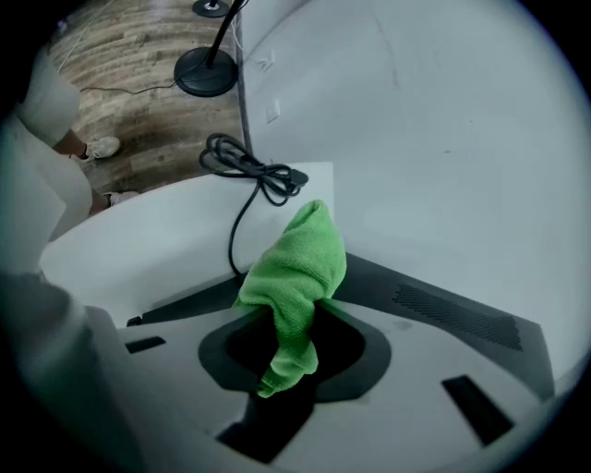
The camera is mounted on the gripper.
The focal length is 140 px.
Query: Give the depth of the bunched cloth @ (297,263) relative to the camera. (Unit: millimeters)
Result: 92
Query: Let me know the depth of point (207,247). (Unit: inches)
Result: 7.4
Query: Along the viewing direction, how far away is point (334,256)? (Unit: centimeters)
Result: 10.2
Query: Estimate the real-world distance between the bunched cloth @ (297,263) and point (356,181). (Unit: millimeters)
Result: 397
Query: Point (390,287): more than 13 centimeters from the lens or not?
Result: yes
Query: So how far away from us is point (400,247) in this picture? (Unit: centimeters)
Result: 35.6
